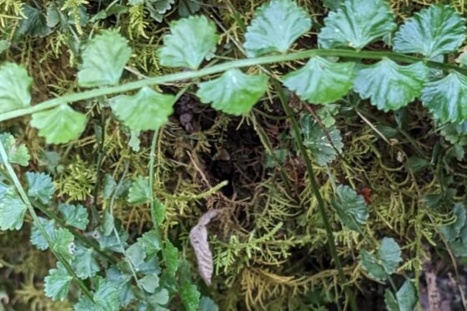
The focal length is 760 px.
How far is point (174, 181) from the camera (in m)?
0.160
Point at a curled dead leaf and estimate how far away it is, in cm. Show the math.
Location: (204, 245)
Edges: (204, 214), (206, 283)
Size in pixels = sqrt((206 - 204)^2 + (283 - 214)^2) = 69 px
Actual size: about 1.4 cm
Distance = focal length * actual size / size in pixels = 760 * 1.4 / 69 = 15.4 cm
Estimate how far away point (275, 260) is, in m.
0.163
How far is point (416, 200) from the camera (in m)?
0.157
